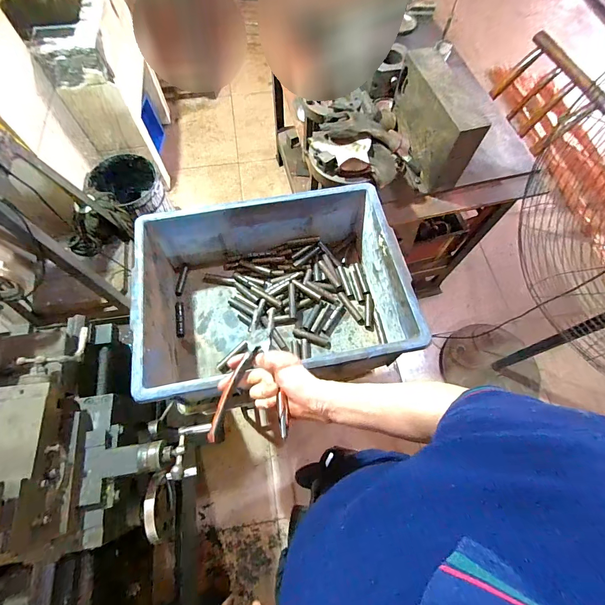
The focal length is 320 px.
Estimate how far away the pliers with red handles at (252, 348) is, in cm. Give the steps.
Edges: (273, 308), (281, 435)
Actual span ≈ 17.6 cm
Span in the image = √((281 − 273)² + (435 − 308)²) = 127 px
Depth = focal length × actual span / span in the image = 320 × 17.6 / 127 = 44.3 cm
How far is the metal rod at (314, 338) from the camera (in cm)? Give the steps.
Edges: (292, 330), (331, 345)
Actual span ≈ 8.7 cm
Span in the image = √((331 − 292)² + (345 − 330)²) = 42 px
Depth = focal length × actual span / span in the image = 320 × 8.7 / 42 = 66.3 cm
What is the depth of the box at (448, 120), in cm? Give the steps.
Edges: (408, 51), (454, 186)
Actual span ≈ 38.4 cm
Span in the image = √((454 − 408)² + (186 − 51)²) = 143 px
Depth = focal length × actual span / span in the image = 320 × 38.4 / 143 = 85.9 cm
